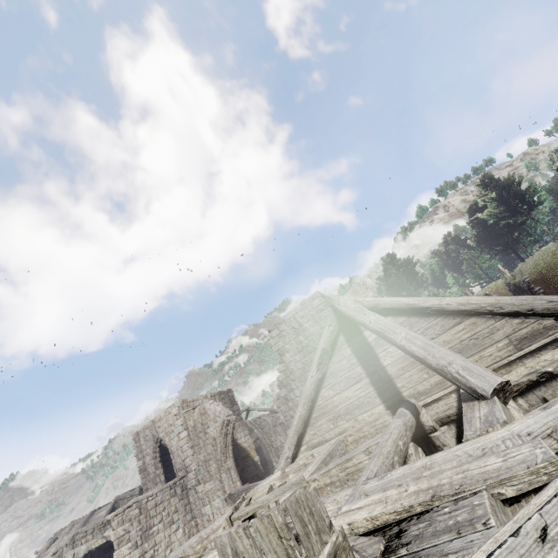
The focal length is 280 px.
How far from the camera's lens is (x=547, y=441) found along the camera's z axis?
2.46 meters

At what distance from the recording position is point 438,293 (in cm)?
3372

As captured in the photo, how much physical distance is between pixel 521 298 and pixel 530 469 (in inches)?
226

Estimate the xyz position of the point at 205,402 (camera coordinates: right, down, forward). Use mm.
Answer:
(-5847, 9790, 22141)

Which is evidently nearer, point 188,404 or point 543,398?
point 543,398

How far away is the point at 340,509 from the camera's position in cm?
254

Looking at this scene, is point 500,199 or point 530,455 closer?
point 530,455

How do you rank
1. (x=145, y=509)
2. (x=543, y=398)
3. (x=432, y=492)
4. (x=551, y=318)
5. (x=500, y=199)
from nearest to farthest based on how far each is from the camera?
(x=432, y=492), (x=543, y=398), (x=145, y=509), (x=551, y=318), (x=500, y=199)

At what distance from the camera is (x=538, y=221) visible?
118 ft

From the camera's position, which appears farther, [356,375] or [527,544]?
[356,375]

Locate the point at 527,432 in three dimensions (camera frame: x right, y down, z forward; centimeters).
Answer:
(228, 141, 256)

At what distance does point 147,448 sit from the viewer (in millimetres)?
21031

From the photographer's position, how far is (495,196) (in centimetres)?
3881

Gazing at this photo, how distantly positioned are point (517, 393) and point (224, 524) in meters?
6.98

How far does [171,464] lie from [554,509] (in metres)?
27.8

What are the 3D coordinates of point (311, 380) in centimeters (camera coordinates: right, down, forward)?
(97, 300, 825)

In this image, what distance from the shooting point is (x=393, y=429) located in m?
4.97

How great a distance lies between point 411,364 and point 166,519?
1812 cm

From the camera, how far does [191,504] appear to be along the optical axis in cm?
1792

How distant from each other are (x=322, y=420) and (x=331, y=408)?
0.49 metres

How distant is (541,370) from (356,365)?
3937 millimetres

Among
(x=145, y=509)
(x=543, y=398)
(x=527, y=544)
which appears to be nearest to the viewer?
(x=527, y=544)

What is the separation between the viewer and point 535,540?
1019 millimetres
